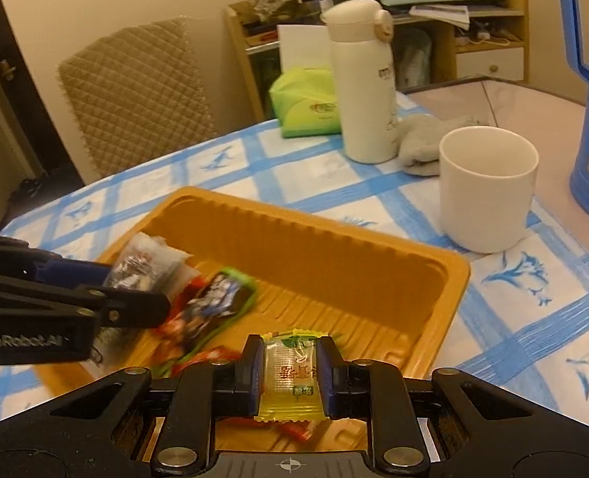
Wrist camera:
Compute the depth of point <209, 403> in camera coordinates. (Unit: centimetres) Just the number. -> 7.3
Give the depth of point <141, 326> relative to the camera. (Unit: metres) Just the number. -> 0.167
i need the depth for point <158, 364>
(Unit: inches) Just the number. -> 10.6
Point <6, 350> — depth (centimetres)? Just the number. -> 9.2
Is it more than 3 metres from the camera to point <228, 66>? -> No.
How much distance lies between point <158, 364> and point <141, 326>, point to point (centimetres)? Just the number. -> 11.8
